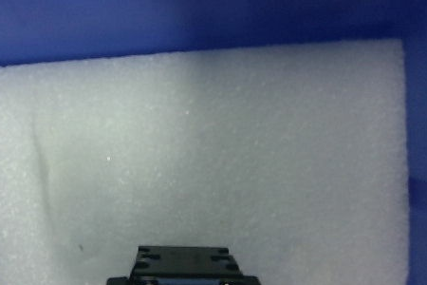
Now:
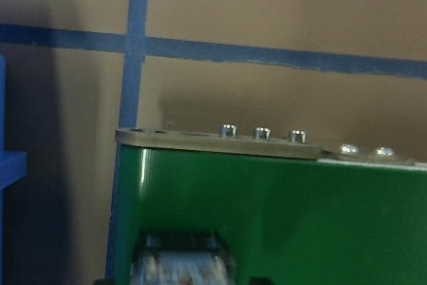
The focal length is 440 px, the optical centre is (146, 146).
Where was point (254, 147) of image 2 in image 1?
out of view
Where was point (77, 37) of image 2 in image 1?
out of view
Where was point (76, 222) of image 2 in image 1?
out of view
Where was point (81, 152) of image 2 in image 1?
out of view
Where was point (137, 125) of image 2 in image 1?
out of view
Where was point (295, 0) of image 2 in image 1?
out of view
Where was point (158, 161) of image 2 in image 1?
out of view
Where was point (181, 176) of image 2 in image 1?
out of view
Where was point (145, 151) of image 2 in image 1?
out of view
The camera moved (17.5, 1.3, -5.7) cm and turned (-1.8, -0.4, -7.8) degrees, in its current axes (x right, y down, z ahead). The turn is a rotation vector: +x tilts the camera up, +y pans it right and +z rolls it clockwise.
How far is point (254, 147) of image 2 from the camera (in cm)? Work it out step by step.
Match in image 1: out of view, so can't triangulate
Depth by eye ≈ 17.1 cm
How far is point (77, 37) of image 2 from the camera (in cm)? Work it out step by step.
Match in image 1: out of view, so can't triangulate
Depth by eye ≈ 23.8 cm
